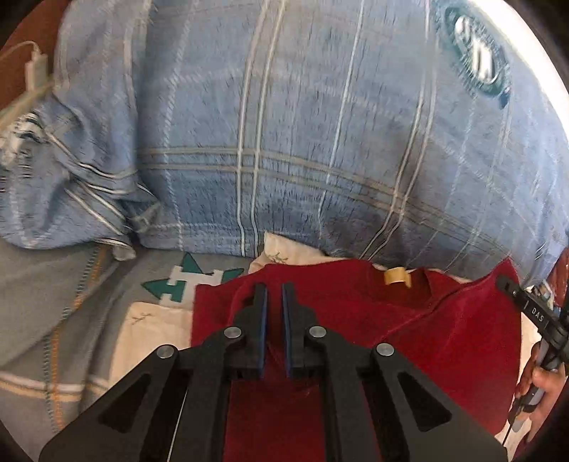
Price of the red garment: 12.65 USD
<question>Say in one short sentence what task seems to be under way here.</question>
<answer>Clothes and fabric items seem to be getting picked up or sorted from a pile.</answer>
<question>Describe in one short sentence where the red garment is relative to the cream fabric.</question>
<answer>The red garment is lying on top of the cream fabric.</answer>
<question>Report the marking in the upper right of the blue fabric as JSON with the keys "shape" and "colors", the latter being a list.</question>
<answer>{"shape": "round", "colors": ["green", "white"]}</answer>
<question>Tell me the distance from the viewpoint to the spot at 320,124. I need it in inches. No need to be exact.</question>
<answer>Approximately 6 in</answer>
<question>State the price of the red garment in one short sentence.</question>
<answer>The red garment is priced at 12.65 USD.</answer>
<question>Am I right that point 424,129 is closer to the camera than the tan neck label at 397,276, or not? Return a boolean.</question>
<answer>True</answer>
